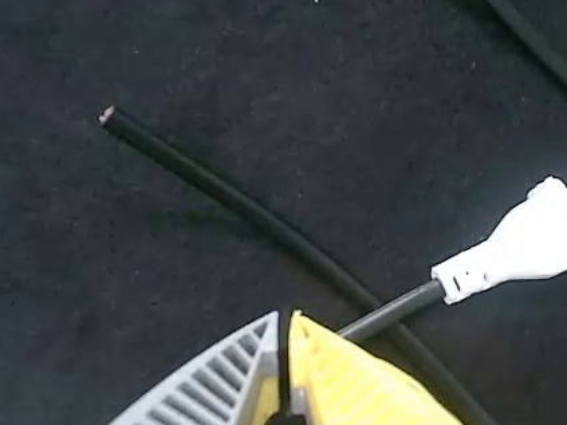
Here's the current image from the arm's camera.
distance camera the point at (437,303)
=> 14.7 centimetres
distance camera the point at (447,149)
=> 15.5 centimetres
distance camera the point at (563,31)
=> 16.5 centimetres
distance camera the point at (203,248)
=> 14.5 centimetres
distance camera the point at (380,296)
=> 14.6 centimetres
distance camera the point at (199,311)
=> 14.2 centimetres
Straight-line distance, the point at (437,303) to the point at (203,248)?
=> 5.8 centimetres
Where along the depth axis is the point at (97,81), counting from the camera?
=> 15.1 centimetres
